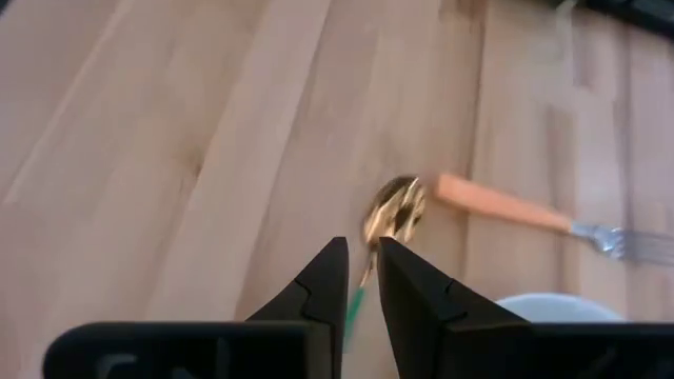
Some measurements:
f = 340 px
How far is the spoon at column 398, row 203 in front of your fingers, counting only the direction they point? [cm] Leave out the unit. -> 10.1
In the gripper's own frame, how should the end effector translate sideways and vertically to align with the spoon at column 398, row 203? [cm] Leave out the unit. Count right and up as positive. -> (2.9, -2.6)
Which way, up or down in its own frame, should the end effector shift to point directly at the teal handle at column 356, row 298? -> down
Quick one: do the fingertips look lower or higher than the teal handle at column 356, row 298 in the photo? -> higher
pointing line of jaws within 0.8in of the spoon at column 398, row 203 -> no
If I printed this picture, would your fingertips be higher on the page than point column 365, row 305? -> yes
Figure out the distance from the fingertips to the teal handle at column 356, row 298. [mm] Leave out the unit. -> 111
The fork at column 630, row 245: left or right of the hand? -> right
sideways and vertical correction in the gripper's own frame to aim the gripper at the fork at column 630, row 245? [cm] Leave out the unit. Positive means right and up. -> (22.1, -7.8)
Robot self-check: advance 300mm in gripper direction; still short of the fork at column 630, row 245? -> no
